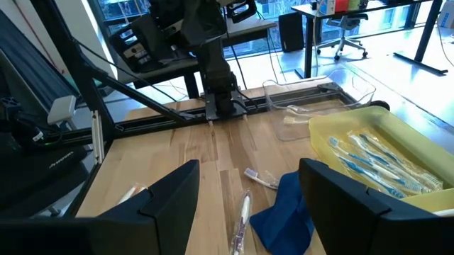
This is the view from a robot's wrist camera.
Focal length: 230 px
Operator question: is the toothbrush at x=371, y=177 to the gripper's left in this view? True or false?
False.
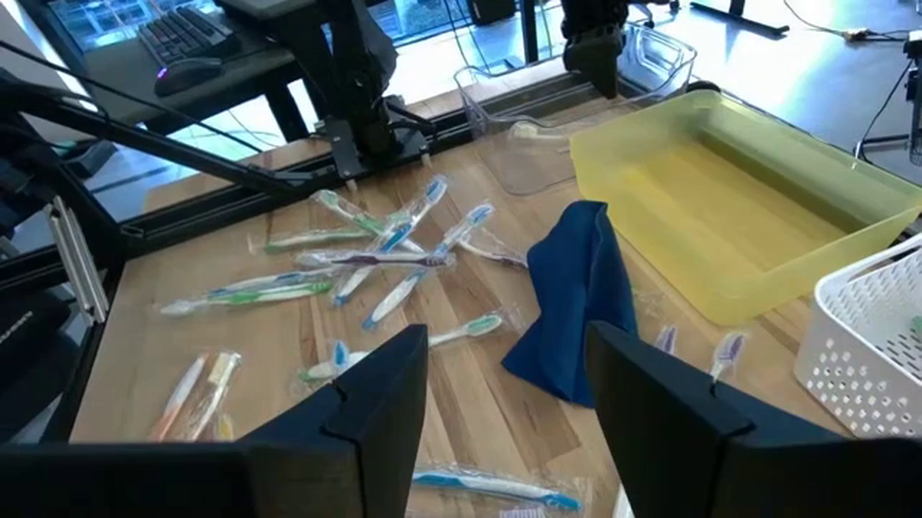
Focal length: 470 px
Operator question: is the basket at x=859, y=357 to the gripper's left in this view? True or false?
False.
